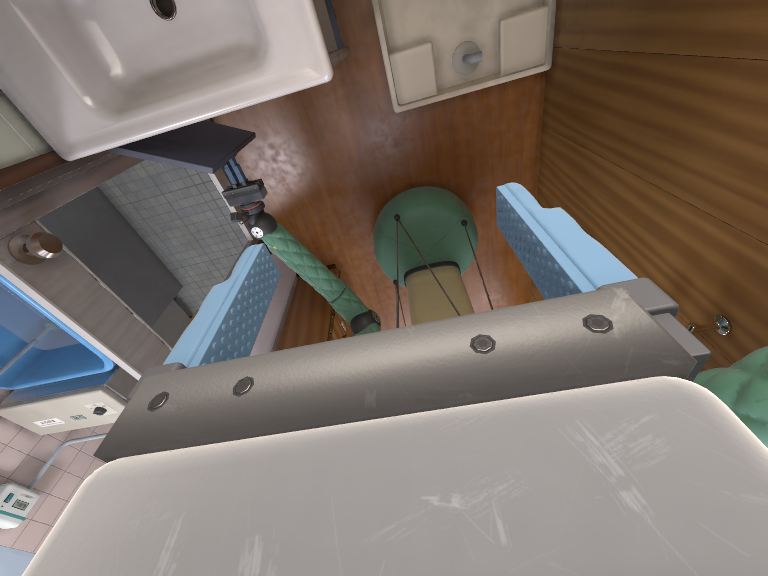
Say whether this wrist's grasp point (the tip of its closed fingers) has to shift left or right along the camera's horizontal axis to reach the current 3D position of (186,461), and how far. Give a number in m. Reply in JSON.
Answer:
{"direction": "left", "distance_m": 0.033}

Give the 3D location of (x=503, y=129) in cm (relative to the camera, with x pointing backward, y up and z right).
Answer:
(-138.6, 70.9, 53.4)

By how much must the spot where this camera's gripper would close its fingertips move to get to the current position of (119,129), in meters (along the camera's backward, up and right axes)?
(-0.487, 0.300, -0.542)

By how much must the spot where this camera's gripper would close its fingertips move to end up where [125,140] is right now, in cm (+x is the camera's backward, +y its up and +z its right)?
(-49.3, 28.0, -53.4)

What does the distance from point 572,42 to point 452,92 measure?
1.357 ft

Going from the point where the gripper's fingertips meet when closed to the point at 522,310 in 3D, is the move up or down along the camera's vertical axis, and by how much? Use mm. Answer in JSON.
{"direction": "down", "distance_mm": 31}

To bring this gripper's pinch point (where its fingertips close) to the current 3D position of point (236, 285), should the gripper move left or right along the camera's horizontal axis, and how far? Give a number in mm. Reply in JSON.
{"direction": "left", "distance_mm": 58}

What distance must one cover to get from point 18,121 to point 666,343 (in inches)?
39.38

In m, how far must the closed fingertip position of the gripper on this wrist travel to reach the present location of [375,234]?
1.413

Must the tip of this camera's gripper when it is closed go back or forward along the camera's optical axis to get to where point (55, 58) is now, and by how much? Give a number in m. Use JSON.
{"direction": "forward", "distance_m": 0.418}

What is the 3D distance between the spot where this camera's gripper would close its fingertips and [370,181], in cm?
145.4

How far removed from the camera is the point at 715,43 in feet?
1.998

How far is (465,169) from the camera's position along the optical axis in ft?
4.898

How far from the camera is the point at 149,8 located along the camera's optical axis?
0.599m

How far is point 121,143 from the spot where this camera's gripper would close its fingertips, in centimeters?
78.7

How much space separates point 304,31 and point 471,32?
91.9 cm

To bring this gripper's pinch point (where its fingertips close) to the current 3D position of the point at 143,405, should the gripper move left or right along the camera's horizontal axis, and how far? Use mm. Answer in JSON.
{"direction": "left", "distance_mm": 51}

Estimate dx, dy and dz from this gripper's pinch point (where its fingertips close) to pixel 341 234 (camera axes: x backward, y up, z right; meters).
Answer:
(-1.546, 0.267, -0.230)

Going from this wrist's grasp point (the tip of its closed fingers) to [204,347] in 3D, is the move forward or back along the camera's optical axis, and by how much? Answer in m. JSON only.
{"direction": "back", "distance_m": 0.050}

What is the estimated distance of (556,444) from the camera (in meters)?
0.043
